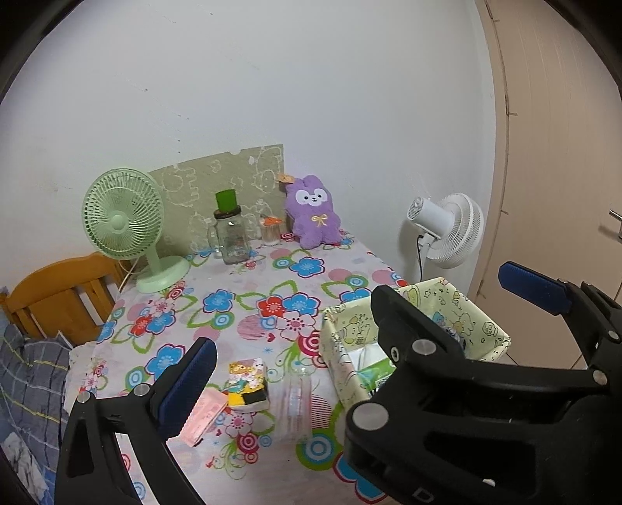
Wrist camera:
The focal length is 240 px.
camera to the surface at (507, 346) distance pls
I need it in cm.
19.9 centimeters
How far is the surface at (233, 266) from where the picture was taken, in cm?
59.3 centimeters
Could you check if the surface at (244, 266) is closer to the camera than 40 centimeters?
no
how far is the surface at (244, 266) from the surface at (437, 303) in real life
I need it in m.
0.451 meters
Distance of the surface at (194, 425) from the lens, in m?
0.233 meters
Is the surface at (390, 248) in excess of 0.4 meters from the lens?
yes
